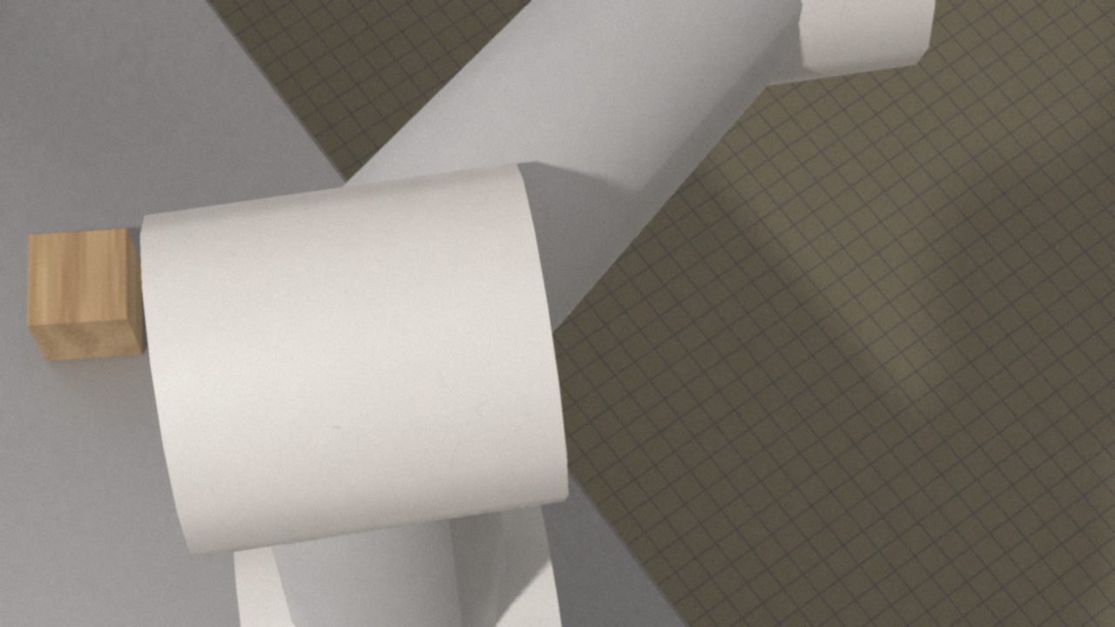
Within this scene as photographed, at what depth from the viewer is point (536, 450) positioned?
2.342ft

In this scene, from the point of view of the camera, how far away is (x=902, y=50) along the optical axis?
890 millimetres

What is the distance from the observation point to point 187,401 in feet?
2.282

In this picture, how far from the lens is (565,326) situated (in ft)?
6.364

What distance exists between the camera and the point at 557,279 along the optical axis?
76.2cm

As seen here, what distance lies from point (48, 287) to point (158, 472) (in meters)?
0.101

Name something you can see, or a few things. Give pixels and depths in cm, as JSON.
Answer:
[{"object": "cube", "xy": [84, 294], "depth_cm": 112.9}]

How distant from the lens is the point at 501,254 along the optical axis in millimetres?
708

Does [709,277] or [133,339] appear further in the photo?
[709,277]

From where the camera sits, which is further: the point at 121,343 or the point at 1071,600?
the point at 1071,600

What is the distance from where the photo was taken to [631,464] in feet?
6.221

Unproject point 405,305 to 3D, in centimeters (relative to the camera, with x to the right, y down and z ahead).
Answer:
(-4.4, -0.2, 70.2)

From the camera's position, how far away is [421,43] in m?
2.036

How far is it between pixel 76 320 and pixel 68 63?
168 mm

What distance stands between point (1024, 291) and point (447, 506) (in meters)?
1.294

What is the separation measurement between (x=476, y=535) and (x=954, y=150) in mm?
1261

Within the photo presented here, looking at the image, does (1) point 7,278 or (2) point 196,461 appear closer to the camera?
(2) point 196,461

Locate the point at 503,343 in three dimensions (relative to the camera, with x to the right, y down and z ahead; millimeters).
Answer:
(-15, 9, 702)
